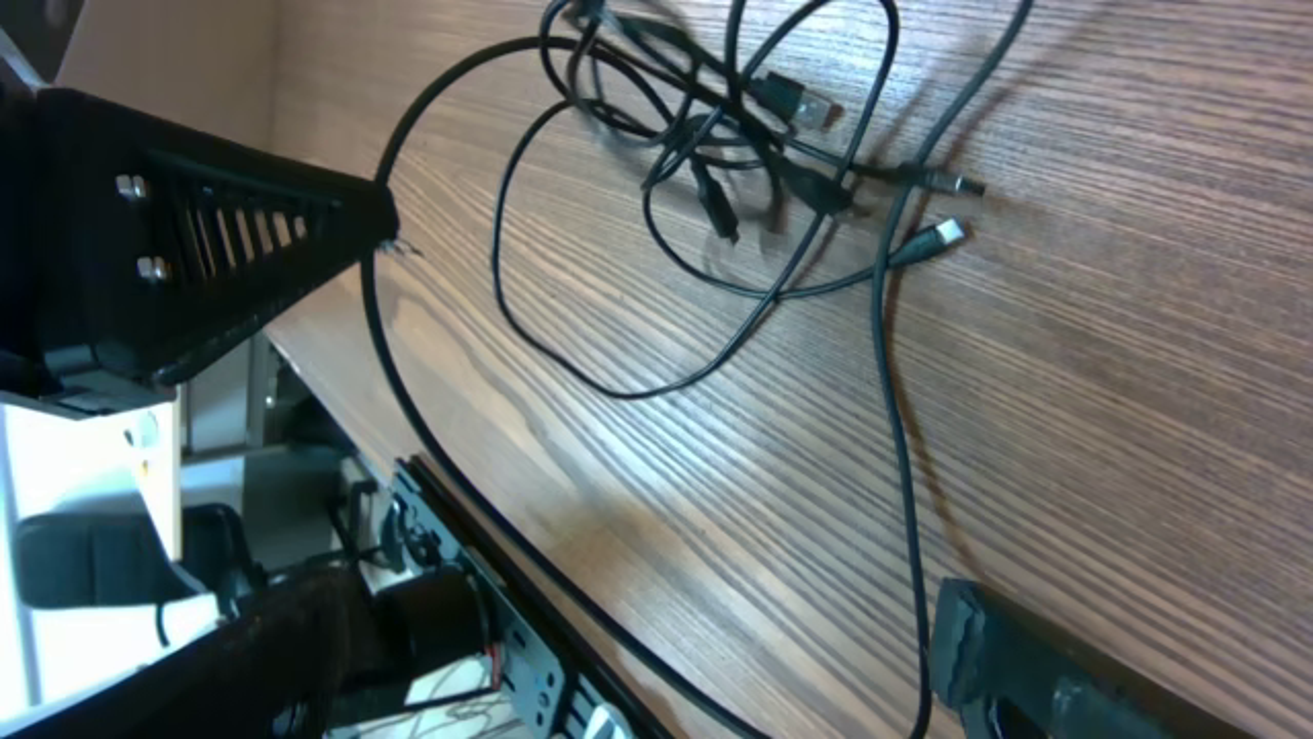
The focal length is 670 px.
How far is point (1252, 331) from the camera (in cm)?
18.8
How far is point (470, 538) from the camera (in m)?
0.48
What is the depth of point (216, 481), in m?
2.36
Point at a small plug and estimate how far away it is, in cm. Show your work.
Location: (932, 239)
Opposite edges: (887, 263), (962, 226)
Apparent size = sqrt((962 - 887)**2 + (263 - 226)**2) = 84 px
True size ~ 2.9 cm
Depth = focal length * true size / apparent size = 670 * 2.9 / 84 = 23.1 cm
